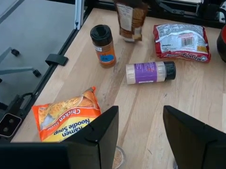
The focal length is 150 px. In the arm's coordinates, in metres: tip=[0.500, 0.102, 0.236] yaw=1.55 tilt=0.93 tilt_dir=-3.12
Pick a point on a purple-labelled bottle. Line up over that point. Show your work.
Purple-labelled bottle: pixel (151, 72)
Spot straight below the gripper: (138, 156)
Offset right in the image ~ 0.036 m
Offset up in the image ~ 0.165 m
Image right, in the arm's axes = (cos(yaw), sin(yaw)) = (cos(1.55), sin(1.55)) = (0.021, 1.000)
Image up, in the arm's axes = (-sin(yaw), cos(yaw)) = (-1.000, 0.021)
Move = offset right * image right + offset up * image up = 0.036 * (0.021, 1.000) + 0.165 * (-1.000, 0.021) = (-0.164, 0.039) m
Goal = tip + move = (0.500, 0.102) + (-0.164, 0.039) = (0.336, 0.141) m
Distance to move = sqrt((-0.164)**2 + 0.039**2) = 0.169 m
Lined up to begin with (within 0.02 m)? 0.169 >= 0.02, so no
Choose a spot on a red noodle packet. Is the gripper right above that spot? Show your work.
Red noodle packet: pixel (182, 42)
Spot straight below the gripper: (138, 156)
Offset right in the image ~ 0.117 m
Offset up in the image ~ 0.245 m
Image right, in the arm's axes = (cos(yaw), sin(yaw)) = (cos(1.55), sin(1.55)) = (0.021, 1.000)
Image up, in the arm's axes = (-sin(yaw), cos(yaw)) = (-1.000, 0.021)
Move = offset right * image right + offset up * image up = 0.117 * (0.021, 1.000) + 0.245 * (-1.000, 0.021) = (-0.243, 0.122) m
Goal = tip + move = (0.500, 0.102) + (-0.243, 0.122) = (0.257, 0.224) m
Distance to move = sqrt((-0.243)**2 + 0.122**2) = 0.272 m
Lined up (within 0.02 m)? 0.272 >= 0.02, so no
